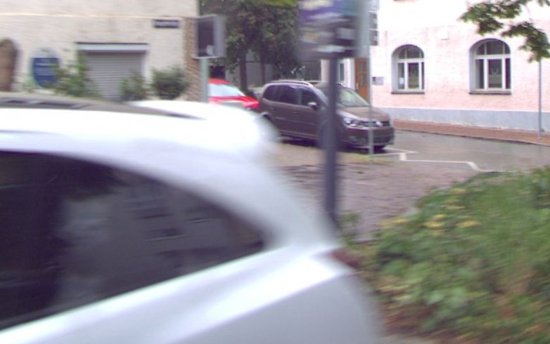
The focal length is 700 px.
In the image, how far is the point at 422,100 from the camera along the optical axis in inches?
983

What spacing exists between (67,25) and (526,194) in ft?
23.4

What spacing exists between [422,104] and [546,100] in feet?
13.7

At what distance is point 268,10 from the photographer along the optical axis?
1281 inches

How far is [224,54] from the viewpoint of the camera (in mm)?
11582

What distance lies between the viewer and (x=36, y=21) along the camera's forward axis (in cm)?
1045

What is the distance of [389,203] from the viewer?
888cm

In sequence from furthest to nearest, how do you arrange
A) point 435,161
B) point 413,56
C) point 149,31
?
point 413,56 > point 435,161 > point 149,31

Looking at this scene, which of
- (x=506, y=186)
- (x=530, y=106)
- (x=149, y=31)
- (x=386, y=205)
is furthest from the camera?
(x=530, y=106)

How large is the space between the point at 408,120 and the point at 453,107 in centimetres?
169

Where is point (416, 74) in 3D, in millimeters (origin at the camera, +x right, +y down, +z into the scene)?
(5430, -3610, 26781)

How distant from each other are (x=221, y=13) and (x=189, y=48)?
962mm

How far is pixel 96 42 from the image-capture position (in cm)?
1107

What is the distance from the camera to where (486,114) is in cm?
2299

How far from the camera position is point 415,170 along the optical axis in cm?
1303

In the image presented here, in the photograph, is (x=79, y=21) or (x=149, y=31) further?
(x=149, y=31)

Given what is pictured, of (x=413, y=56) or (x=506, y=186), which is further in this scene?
(x=413, y=56)

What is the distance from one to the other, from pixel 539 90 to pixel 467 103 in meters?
2.57

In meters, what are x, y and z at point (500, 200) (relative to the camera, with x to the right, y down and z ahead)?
(2.10, 0.24, 6.66)

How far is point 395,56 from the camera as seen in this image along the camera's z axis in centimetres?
2579

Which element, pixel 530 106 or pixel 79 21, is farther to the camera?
pixel 530 106

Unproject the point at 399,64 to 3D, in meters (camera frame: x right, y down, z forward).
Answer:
(4.65, -3.85, 25.93)

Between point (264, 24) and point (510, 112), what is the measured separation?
1374 centimetres
